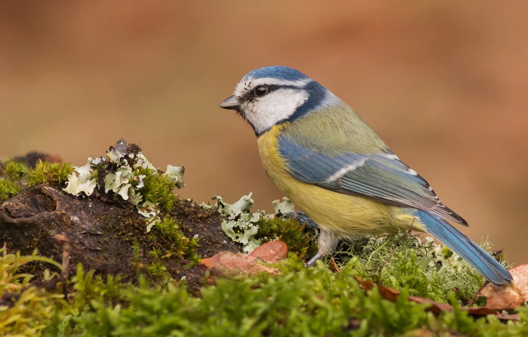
Question: Checking: how far is the blue tit at pixel [342, 167] from my camera right now? Tell me briefly.
Answer: Approximately 246 millimetres.

Question: the spot at pixel [343, 140] further than 600 millimetres from cam
Answer yes or no.
Answer: No

Question: Is the spot at pixel [261, 92] less than 100 millimetres away from where the picture was taken? Answer yes or no.
Answer: No

Question: In this photo, does the spot at pixel [431, 208] lie less than 140 millimetres from the point the shot was taken from? Answer yes or no.
Answer: No

Question: the camera and the spot at pixel [363, 224] more than 300 millimetres apart? Answer yes or no.
Answer: No

